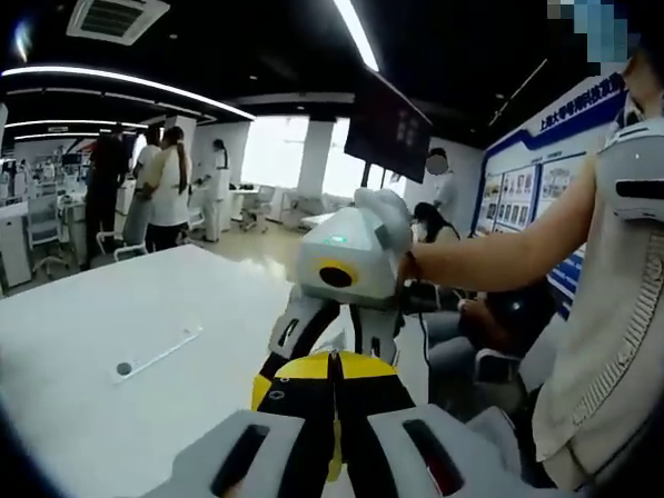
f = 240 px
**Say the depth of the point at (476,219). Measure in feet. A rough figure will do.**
Approx. 12 feet.

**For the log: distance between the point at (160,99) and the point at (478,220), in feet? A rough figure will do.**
Approx. 24 feet.

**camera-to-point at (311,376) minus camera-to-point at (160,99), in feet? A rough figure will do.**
Approx. -11 feet.

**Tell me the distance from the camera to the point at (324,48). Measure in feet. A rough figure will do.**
Approx. 7 feet.

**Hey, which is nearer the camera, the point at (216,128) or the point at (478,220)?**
The point at (478,220).

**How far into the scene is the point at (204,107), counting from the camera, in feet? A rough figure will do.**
Approx. 15 feet.

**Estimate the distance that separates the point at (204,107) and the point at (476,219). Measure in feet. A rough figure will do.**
Approx. 22 feet.

